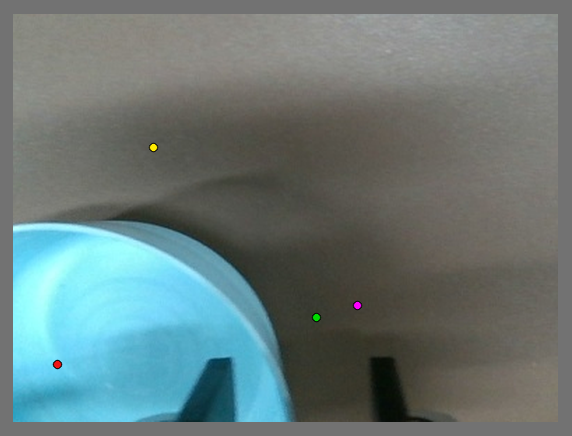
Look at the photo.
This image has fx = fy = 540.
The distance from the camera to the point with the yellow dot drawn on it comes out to seventeen centimetres.
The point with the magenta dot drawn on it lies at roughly eighteen centimetres from the camera.
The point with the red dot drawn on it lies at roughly twenty centimetres from the camera.
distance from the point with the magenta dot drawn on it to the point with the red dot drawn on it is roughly eleven centimetres
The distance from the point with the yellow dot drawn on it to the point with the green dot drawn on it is eight centimetres.
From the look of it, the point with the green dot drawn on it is eighteen centimetres from the camera.
